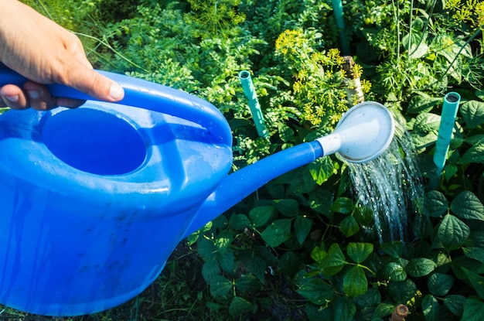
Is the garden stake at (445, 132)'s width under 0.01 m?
No
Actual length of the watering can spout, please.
Approx. 0.4 m
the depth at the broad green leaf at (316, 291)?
Approx. 1.3 m
